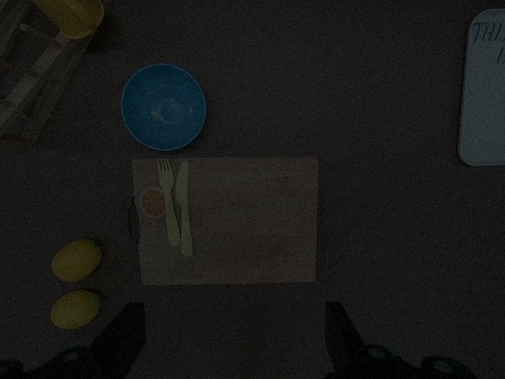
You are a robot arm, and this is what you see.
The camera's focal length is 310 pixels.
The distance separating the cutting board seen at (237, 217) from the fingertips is 39.3 cm.
